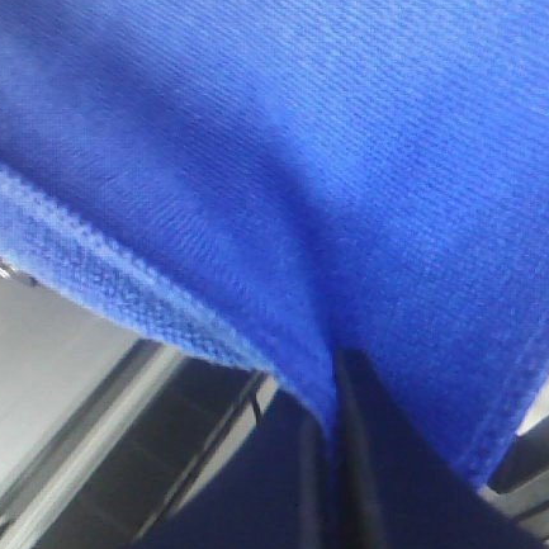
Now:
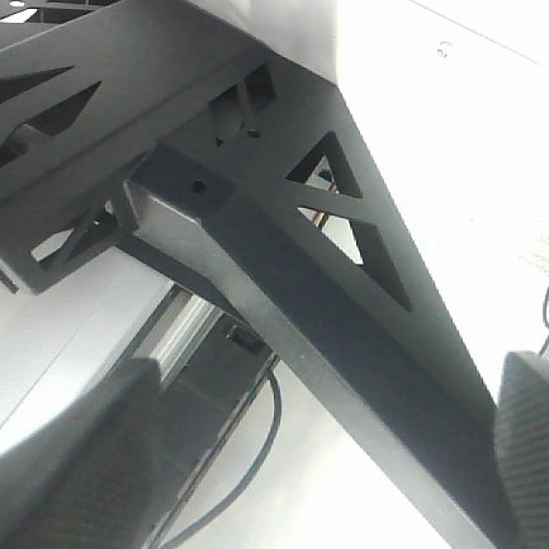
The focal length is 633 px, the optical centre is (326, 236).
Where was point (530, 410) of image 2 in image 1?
on the gripper
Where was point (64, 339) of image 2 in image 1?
[55, 359]
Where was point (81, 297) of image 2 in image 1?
[74, 320]
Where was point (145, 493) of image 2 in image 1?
on the gripper
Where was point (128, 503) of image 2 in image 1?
on the gripper
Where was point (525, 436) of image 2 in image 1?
on the gripper
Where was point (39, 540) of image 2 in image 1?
on the gripper
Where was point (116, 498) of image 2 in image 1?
on the gripper
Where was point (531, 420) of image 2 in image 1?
on the gripper
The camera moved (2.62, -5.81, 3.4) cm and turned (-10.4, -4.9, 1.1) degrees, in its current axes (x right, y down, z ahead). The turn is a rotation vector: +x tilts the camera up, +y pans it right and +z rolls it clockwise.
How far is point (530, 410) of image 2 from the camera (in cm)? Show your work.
In image 1: it moves with the camera, so can't triangulate
Depth by eye: about 10.5 cm
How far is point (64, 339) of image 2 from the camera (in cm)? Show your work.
In image 1: (55, 359)
Lens distortion: small
With the camera's turn undone = (55, 359) rotated by (10.4, 4.9, -1.1) degrees = (123, 245)
Parallax in y = 245 - 339 = -94 px
Pixels from centre = 245 - 236 = 9 px
Depth = (focal length * move down - pixels from centre * move ahead) / parallax = (633 * (-5.81) - 9 * 3.4) / (-94) = (-3677.73 - 30.6) / (-94) = -3708.33 / (-94) = 39.5 cm
